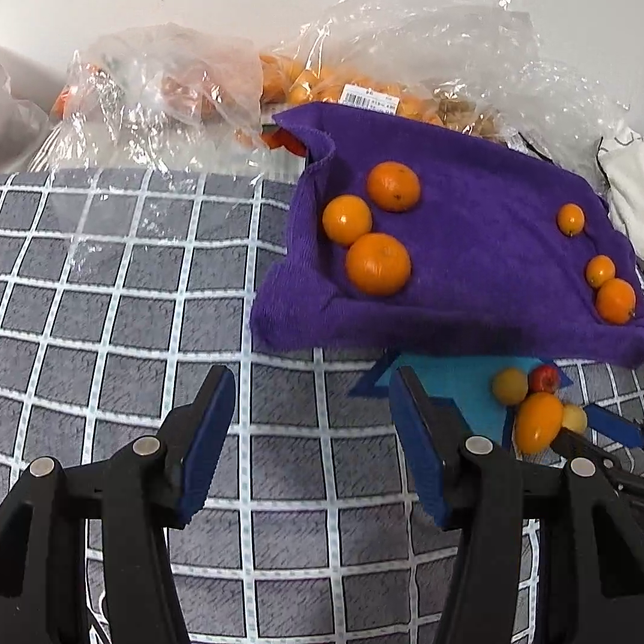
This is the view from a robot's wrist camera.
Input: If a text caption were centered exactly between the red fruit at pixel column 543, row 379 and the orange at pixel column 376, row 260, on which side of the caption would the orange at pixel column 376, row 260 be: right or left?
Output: Left.
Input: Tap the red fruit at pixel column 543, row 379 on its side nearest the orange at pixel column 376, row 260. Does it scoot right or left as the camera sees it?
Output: Right.
